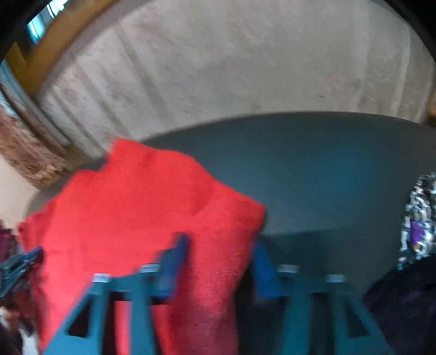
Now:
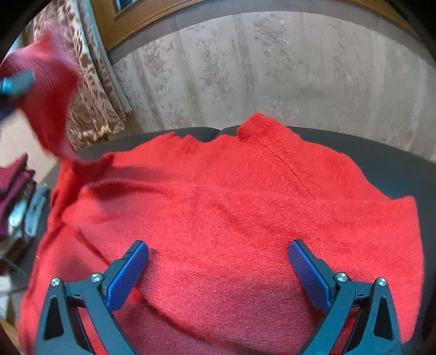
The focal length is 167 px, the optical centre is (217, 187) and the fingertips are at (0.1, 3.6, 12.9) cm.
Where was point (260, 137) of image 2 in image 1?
[121, 167]
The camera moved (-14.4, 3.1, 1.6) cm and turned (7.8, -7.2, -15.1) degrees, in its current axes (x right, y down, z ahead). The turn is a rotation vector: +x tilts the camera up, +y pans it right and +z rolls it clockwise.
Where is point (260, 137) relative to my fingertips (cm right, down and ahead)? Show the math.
Match in image 1: (121, 167)
Lens distortion: too large to triangulate
Depth by eye ≈ 19.6 cm
Right of the camera ≈ 5.4 cm
Down from the camera ≈ -6.2 cm
Offset = (right, down, depth) - fingertips = (5.4, -6.2, 19.6) - (0.1, 3.6, 12.9) = (5.3, -9.8, 6.7) cm
Between the fingers? no
